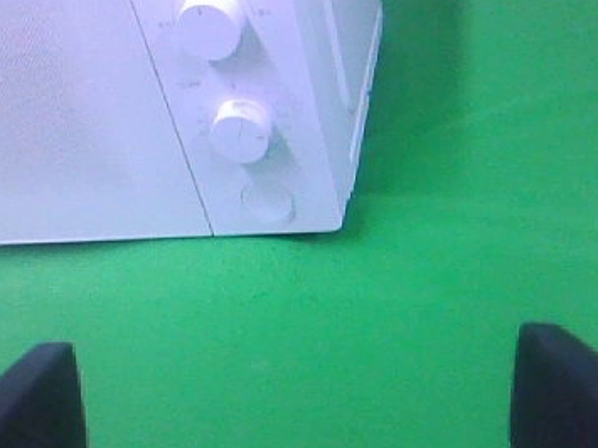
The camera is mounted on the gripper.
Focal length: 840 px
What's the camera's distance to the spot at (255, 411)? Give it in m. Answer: 0.487
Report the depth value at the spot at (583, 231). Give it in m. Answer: 0.554
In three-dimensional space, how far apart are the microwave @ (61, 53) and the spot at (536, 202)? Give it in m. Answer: 0.326
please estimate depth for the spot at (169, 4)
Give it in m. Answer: 0.457
